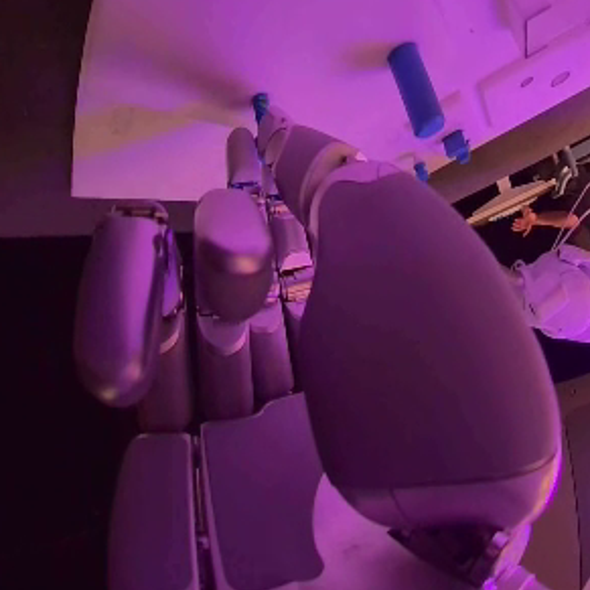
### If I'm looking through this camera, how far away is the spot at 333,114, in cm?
16.2

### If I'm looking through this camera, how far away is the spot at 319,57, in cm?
11.3

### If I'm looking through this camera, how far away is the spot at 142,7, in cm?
6.8

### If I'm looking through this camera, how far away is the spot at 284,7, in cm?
8.3

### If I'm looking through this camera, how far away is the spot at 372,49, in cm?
11.2

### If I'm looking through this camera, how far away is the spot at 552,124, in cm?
25.9

